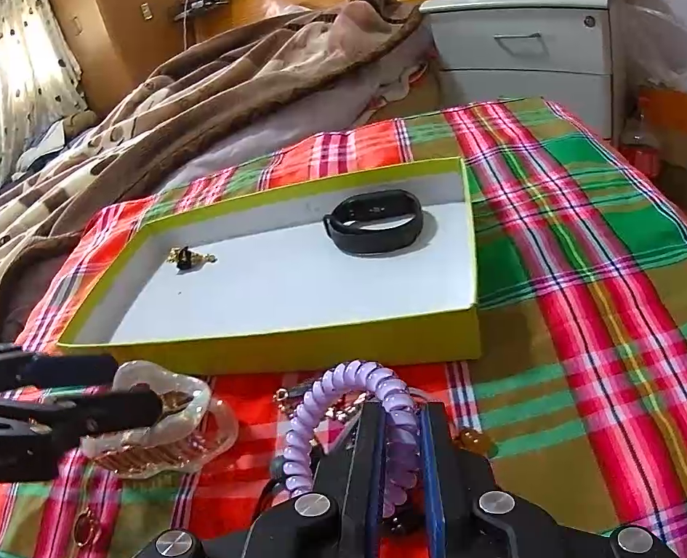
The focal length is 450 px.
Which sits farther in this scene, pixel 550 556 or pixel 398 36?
pixel 398 36

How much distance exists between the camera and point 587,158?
0.986 feet

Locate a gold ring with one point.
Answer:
(86, 526)

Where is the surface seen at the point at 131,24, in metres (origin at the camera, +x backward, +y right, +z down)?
(-1.685, -1.023, -1.191)

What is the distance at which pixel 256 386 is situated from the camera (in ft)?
0.755

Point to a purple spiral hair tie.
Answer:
[341,386]

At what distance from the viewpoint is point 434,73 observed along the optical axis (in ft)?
3.076

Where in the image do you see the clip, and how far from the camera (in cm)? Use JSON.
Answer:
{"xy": [169, 435], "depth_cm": 17.8}

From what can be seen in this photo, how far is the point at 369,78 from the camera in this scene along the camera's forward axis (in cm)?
82.6

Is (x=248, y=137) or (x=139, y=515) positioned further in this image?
(x=248, y=137)

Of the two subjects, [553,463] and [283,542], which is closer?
[283,542]

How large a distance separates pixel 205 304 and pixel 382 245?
127 mm

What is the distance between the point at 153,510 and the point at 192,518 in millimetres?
26

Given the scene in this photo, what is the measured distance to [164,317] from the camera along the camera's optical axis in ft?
0.997

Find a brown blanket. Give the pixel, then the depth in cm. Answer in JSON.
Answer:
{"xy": [227, 92], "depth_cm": 74.9}

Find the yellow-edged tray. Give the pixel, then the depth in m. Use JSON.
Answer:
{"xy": [271, 355], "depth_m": 0.220}

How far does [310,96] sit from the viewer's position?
0.744 m

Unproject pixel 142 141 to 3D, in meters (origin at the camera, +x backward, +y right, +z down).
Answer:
(-0.674, -0.340, -0.231)

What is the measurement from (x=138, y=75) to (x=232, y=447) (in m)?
2.109

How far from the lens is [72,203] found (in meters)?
0.622

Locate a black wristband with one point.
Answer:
(376,219)

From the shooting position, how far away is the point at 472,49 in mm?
838

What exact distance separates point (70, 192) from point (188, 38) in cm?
142.9
